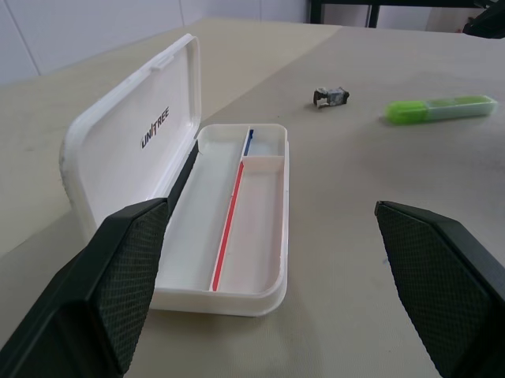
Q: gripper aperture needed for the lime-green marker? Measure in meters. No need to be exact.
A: About 0.02 meters
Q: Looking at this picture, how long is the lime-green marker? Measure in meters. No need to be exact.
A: About 0.12 meters
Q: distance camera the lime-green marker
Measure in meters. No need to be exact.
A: About 0.33 meters
